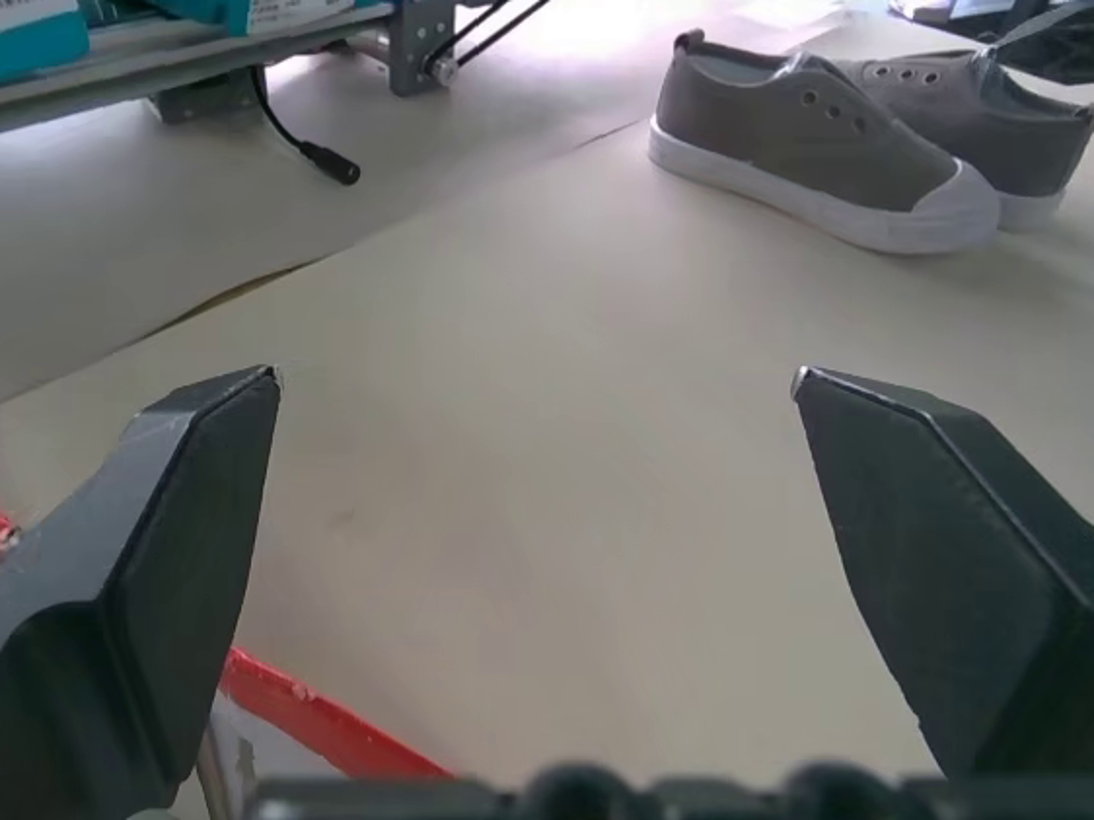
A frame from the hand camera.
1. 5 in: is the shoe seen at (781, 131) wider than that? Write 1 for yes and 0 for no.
0
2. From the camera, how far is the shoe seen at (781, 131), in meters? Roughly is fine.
roughly 0.36 m
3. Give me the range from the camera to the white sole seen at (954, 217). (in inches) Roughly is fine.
roughly 13 in
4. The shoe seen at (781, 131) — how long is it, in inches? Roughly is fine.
roughly 7 in
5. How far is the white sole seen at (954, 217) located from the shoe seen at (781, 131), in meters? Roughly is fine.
roughly 0.09 m
